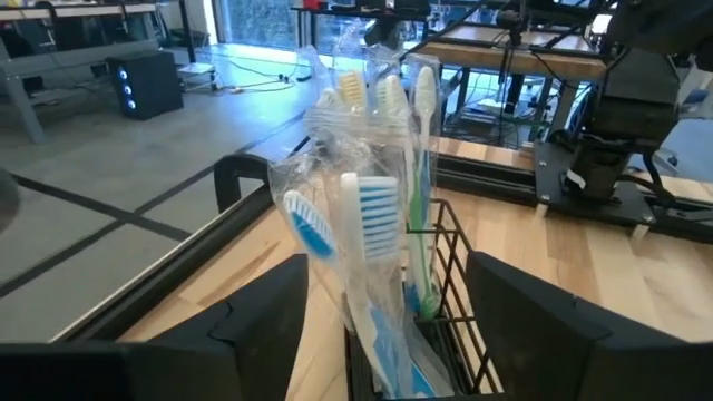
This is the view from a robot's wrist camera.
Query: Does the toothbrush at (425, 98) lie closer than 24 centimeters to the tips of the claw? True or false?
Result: True.
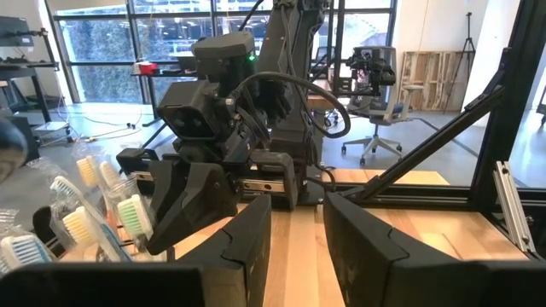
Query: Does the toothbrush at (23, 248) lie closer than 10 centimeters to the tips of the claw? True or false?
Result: False.
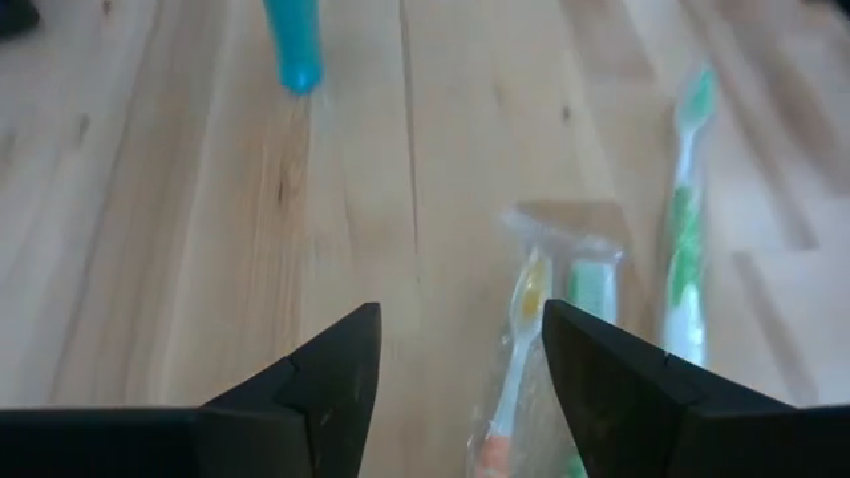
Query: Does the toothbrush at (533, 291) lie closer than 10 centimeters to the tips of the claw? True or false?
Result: True.
